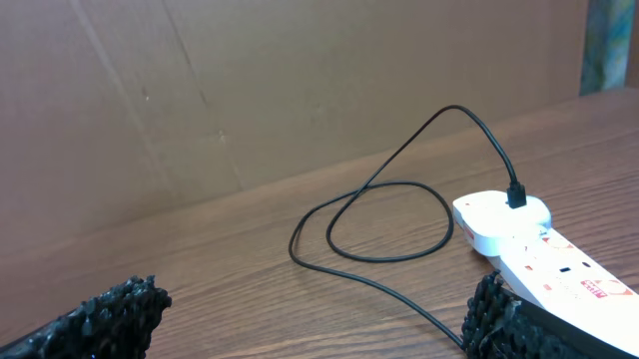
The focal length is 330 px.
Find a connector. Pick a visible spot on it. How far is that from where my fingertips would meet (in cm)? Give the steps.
Where the fingertips would meet: at (316, 296), depth ≈ 9.5 cm
Connector: at (515, 190), depth ≈ 29.2 cm
Ahead = object depth − fingertip depth = 29.2 − 9.5 = 19.7 cm
Right of the fingertips ≈ 18.1 cm
Down from the fingertips ≈ -2.3 cm
Total distance = √(ahead² + right² + down²) = √(19.7² + 18.1² + (-2.3)²) = 26.9 cm
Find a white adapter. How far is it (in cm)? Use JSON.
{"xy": [553, 275], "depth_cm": 25.4}
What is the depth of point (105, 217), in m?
0.67
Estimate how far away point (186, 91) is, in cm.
57.4
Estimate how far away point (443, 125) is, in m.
0.62
